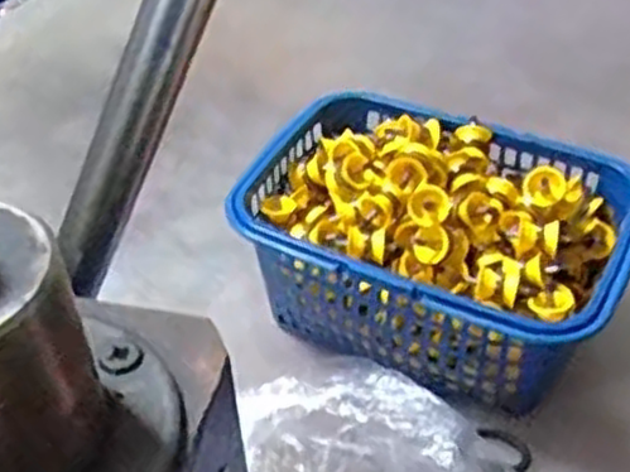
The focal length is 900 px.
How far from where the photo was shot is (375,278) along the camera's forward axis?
0.527m

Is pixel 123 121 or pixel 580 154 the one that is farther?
pixel 580 154

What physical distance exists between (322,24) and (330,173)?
1.313 feet

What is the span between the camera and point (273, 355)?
63.5cm

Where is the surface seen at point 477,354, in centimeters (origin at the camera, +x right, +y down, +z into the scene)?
(9.9, 7.2, 54.9)

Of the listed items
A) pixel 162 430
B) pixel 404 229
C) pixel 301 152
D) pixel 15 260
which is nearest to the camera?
pixel 15 260

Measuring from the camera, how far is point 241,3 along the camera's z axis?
39.55 inches

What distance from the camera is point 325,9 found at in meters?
0.994

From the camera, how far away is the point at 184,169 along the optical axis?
789 millimetres

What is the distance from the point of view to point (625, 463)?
0.578 m

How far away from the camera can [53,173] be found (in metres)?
0.780

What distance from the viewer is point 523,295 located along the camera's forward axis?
1.773 ft

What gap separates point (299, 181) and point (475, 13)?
1.453ft

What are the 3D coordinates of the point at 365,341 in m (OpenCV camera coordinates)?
(0.033, 0.068, 0.584)

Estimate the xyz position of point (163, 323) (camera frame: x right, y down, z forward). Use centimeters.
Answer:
(-2.9, 1.7, 16.9)

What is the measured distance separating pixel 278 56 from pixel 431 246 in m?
0.433

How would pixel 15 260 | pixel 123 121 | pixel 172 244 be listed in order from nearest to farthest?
pixel 15 260, pixel 123 121, pixel 172 244

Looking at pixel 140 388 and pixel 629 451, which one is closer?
pixel 140 388

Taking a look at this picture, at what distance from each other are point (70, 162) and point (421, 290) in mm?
396

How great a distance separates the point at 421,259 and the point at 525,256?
0.065 meters

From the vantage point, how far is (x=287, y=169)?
24.73 inches

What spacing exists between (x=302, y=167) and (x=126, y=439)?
19.36 inches

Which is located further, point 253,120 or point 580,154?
point 253,120
